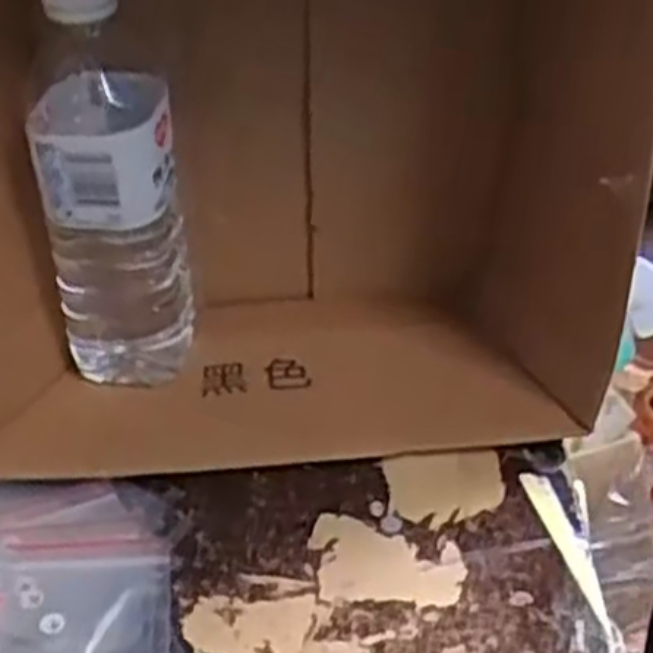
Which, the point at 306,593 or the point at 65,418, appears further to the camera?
the point at 65,418

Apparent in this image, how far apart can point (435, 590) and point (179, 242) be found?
21.3cm

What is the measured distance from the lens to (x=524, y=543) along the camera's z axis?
46.8 cm

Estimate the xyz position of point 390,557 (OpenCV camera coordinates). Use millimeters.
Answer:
(28, 102, 464)

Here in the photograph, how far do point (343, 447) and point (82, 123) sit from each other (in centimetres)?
20.6

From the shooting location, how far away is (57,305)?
52.0 centimetres

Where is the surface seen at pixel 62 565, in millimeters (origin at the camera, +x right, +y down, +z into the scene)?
(-117, 106, 452)

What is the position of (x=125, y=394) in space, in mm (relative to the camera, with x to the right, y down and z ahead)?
(-106, 36, 536)

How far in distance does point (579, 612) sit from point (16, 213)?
1.018ft

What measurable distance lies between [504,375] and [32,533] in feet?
0.817

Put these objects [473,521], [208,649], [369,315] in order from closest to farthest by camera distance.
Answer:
[208,649] → [473,521] → [369,315]

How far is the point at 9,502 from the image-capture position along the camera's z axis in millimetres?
477

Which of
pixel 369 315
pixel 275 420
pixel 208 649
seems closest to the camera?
pixel 208 649

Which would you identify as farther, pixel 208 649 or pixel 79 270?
pixel 79 270

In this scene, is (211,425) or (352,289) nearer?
(211,425)

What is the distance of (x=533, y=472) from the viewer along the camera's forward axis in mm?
504

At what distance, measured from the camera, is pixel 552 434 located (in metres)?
0.510

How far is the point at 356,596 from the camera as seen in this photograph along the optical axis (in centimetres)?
44.5

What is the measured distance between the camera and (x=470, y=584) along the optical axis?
1.483 feet

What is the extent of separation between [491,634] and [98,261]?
24.2 centimetres

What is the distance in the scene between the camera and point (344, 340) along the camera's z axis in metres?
0.564

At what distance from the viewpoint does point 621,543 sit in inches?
29.40

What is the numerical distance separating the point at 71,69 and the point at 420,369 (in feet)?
0.757
